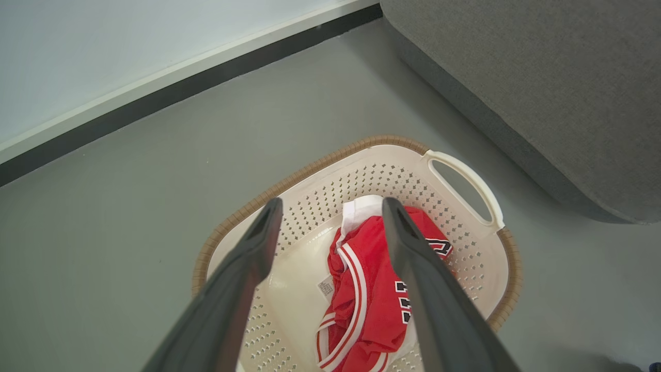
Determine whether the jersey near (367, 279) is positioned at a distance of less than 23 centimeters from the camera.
nope
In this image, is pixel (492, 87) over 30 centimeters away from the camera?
yep
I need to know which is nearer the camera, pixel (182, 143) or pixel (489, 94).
pixel (489, 94)
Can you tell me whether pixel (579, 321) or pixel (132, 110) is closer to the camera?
pixel (579, 321)
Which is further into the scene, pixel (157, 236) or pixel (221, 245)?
pixel (157, 236)
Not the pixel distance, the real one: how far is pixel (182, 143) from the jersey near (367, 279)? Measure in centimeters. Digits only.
39.8
